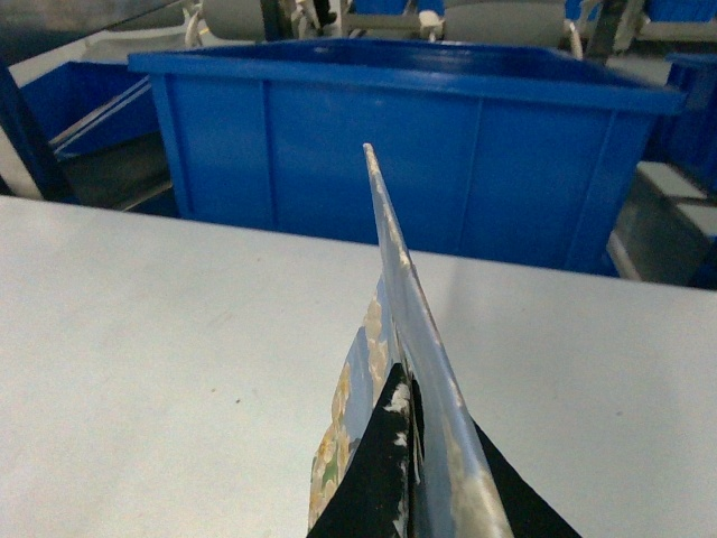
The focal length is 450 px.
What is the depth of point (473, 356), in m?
0.29
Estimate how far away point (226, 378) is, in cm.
28.1
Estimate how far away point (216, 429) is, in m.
0.25
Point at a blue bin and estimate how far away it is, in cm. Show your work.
Position in the image: (426, 147)
Edge pixels: (156, 106), (634, 170)
Span in pixels = √((634 − 156)² + (170 − 106)²) = 482 px
Physical span ≈ 43.3 cm
Depth = focal length × physical span ÷ span in pixels = 450 × 43.3 ÷ 482 = 40.4 cm
